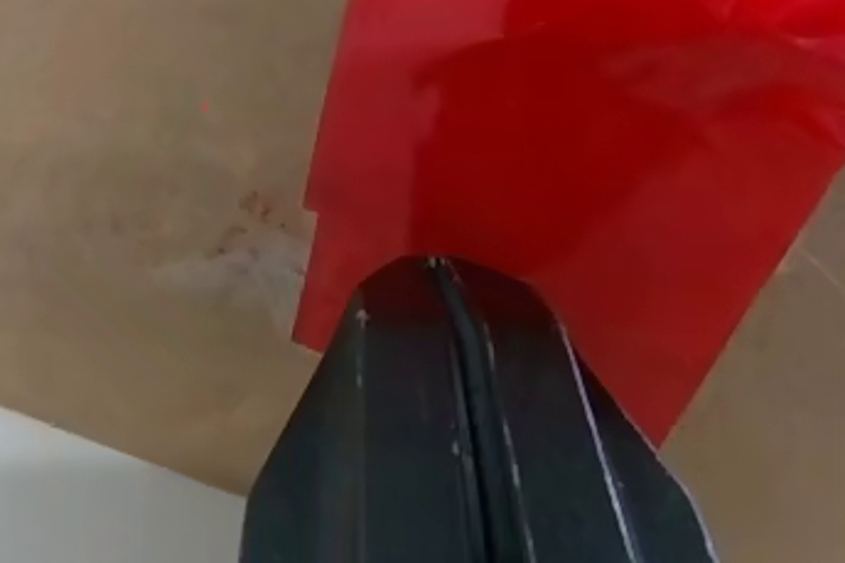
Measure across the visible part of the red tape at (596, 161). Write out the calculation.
Physical size ≈ 4.4 cm
Opposite edges: (328, 87), (806, 220)
Size in the image = √((806 − 328)² + (220 − 87)²) = 496 px
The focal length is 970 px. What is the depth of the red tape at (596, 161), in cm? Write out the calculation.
Distance from the camera = focal length × physical size / size in the image = 970 × 4.4 / 496 = 8.6 cm
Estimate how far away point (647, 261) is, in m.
0.090
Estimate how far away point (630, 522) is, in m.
0.061
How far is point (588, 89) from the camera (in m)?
0.081
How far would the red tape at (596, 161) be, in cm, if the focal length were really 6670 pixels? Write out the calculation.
Distance from the camera = focal length × physical size / size in the image = 6670 × 4.4 / 496 = 59.2 cm
